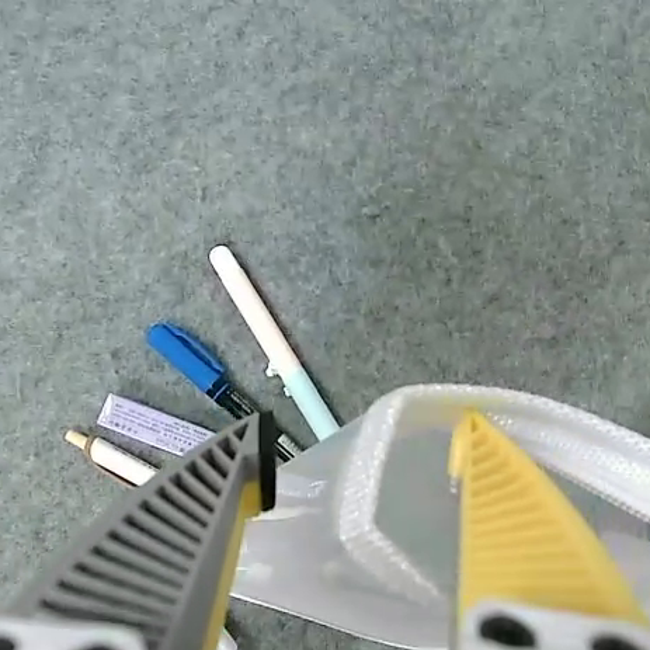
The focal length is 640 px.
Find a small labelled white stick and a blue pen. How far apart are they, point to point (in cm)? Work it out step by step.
Small labelled white stick: at (153, 423), depth ~ 28.6 cm
Blue pen: at (194, 360), depth ~ 29.6 cm
Offset across the image ~ 3.2 cm
Depth offset = 29.6 - 28.6 = 1.0 cm
Straight-line distance = sqrt(offset across the image**2 + depth offset**2) = sqrt(3.2**2 + 1.0**2) = 3.4 cm
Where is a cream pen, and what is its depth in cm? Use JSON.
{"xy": [110, 455], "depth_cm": 29.4}
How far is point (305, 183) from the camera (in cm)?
31.4
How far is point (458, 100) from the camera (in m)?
0.32
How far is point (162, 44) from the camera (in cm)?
31.7
